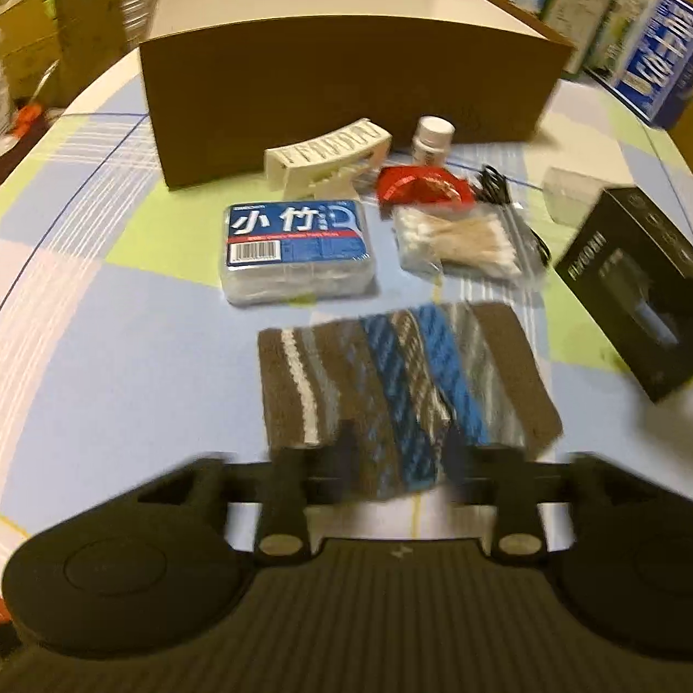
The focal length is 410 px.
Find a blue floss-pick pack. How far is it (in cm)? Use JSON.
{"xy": [296, 250], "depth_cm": 20.7}
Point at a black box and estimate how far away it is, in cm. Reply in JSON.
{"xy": [647, 289], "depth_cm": 22.2}
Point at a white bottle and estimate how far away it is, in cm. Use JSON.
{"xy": [434, 141], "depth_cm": 28.1}
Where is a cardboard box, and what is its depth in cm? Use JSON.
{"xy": [345, 92], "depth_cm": 24.8}
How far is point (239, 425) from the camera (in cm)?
18.4
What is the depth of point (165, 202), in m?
0.246
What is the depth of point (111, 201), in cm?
23.7
